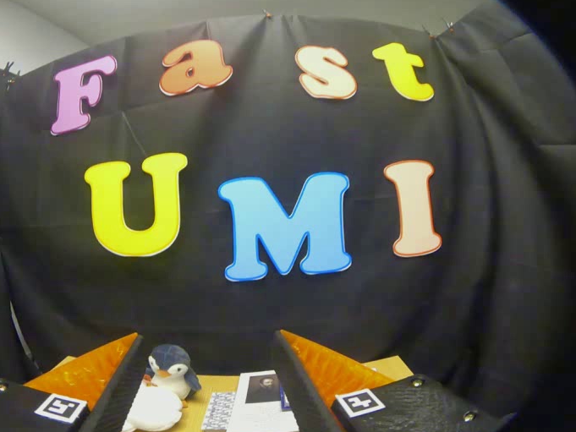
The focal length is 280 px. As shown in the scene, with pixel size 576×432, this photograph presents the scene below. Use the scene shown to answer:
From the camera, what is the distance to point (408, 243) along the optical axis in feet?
2.497

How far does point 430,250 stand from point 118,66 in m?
1.249

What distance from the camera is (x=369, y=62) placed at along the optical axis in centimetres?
76.0

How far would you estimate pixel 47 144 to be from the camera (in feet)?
2.307

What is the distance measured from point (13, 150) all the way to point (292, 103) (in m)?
1.120

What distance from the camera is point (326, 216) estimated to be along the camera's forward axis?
0.745 metres

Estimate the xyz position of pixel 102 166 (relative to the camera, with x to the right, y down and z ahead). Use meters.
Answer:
(-0.563, -0.192, 0.712)

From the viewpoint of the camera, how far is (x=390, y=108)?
2.501ft

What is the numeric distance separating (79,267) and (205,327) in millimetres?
478

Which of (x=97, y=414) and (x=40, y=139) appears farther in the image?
(x=40, y=139)

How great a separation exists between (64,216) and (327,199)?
0.836 m

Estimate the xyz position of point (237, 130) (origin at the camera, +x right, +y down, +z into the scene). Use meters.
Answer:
(-0.130, -0.275, 0.736)

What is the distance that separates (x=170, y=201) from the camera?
71.8cm

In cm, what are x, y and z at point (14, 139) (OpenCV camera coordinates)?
(-109.1, -41.2, 69.1)

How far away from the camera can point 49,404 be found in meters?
0.042

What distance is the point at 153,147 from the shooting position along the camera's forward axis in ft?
2.377

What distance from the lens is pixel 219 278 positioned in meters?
0.725

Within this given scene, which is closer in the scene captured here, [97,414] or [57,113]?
[97,414]

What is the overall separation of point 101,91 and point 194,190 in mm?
568

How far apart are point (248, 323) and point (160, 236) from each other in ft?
1.253
